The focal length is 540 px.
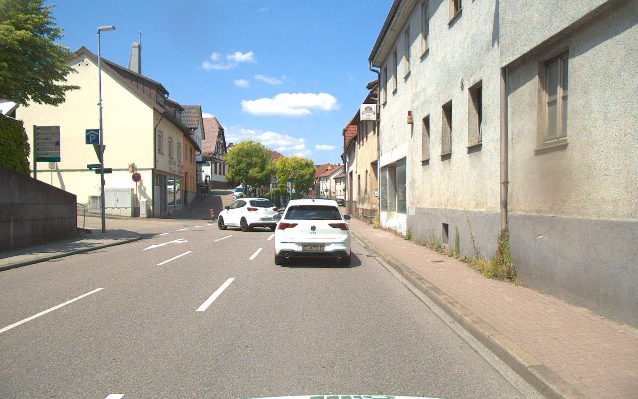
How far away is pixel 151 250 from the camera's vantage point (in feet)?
50.9

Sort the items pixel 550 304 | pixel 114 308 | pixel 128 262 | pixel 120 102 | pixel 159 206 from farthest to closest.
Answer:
1. pixel 159 206
2. pixel 120 102
3. pixel 128 262
4. pixel 114 308
5. pixel 550 304

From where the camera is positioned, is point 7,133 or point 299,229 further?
point 7,133

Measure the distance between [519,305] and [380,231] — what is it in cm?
1468

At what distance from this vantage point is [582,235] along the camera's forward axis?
6547 millimetres

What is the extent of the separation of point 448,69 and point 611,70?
6997mm

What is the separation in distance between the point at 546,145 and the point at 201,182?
62.8 m

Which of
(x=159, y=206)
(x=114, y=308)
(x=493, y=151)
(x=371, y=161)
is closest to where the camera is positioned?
(x=114, y=308)

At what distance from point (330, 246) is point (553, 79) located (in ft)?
18.2

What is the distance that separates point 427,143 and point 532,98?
7.67 meters

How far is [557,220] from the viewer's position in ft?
23.5

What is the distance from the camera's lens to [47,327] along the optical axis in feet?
20.0

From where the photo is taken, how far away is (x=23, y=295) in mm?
8426

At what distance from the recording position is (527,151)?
8171mm

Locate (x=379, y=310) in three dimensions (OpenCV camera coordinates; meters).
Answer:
(0.75, 1.46, 7.21)

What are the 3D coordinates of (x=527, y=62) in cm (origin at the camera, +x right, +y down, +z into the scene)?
(312, -197, 826)

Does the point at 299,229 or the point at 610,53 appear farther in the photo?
the point at 299,229

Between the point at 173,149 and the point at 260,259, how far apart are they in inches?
1283

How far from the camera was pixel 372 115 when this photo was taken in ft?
79.0

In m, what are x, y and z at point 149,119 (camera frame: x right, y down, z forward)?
(-11.65, -4.88, 35.76)

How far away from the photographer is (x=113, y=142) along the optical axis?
35.7 meters

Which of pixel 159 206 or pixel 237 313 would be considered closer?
pixel 237 313

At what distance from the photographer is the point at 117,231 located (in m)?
23.4
